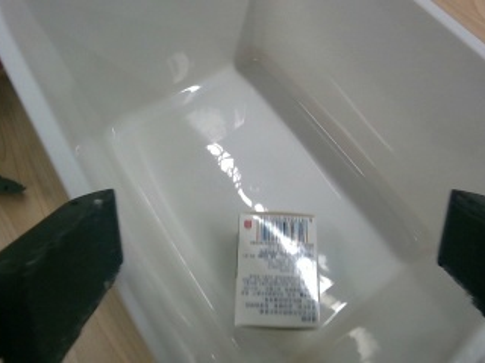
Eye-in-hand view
<question>Check whether the width of the little Mentholatum box is under 2 centimeters.</question>
<answer>no</answer>
<question>Report the depth value at the white plastic tub.</question>
<answer>26.8 centimeters</answer>
<question>How long is the little Mentholatum box from one end to the other?</question>
<answer>6.0 centimeters</answer>
